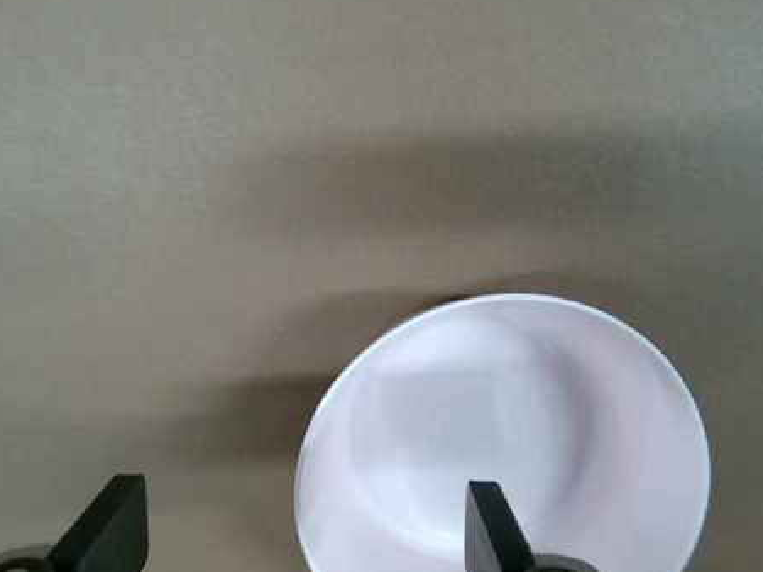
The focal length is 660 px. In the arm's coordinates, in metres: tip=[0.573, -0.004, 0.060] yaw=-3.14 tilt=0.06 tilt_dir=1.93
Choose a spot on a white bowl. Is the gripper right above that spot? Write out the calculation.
White bowl: at (538, 395)
Where the gripper would land: (309, 486)
Gap right in the image: about 0.075 m
Gap up in the image: about 0.014 m
Image right, in the arm's axes = (cos(yaw), sin(yaw)) = (cos(-3.14), sin(-3.14)) = (-1.000, -0.002)
Image up, in the arm's axes = (-sin(yaw), cos(yaw)) = (0.002, -1.000)
Move = gap right * image right + gap up * image up = 0.075 * (-1.000, -0.002) + 0.014 * (0.002, -1.000) = (-0.075, -0.014) m
Target = tip + move = (0.573, -0.004) + (-0.075, -0.014) = (0.498, -0.018) m
Length of the move = sqrt((-0.075)^2 + (-0.014)^2) = 0.076 m
Lined up (within 0.02 m)? 0.076 >= 0.02, so no
